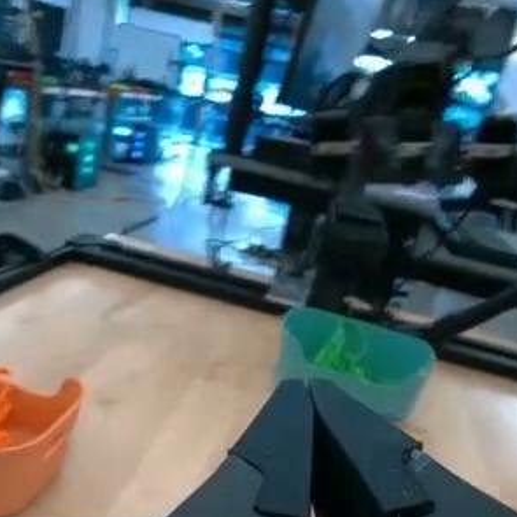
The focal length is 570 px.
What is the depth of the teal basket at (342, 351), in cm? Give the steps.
Actual size: about 14.5 cm
Opposite edges: (282, 334), (423, 386)
Apparent size = sqrt((423 - 282)^2 + (386 - 334)^2) = 150 px
Depth = focal length * actual size / apparent size = 570 * 14.5 / 150 = 55.1 cm
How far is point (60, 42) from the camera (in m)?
4.47
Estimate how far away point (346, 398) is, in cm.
9.6
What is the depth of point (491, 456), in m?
0.54
